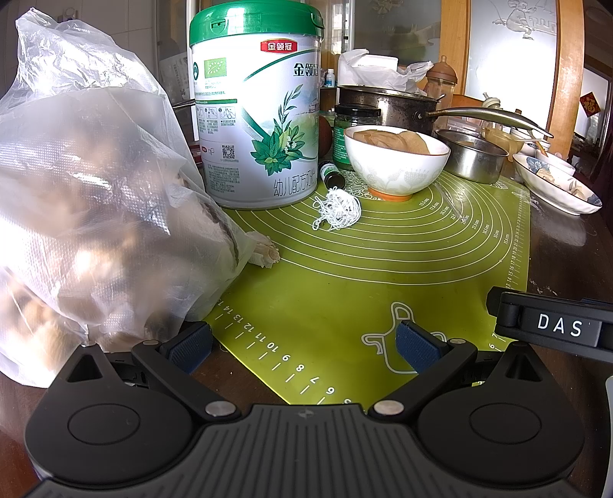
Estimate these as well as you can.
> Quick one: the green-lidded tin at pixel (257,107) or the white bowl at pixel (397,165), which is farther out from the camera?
the white bowl
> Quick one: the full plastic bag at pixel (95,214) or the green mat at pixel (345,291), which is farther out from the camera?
the green mat
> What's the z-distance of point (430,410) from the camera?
6.1 cm
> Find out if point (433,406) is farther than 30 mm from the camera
yes
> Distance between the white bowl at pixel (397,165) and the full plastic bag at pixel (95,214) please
27.5 cm
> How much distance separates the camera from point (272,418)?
6.0 cm
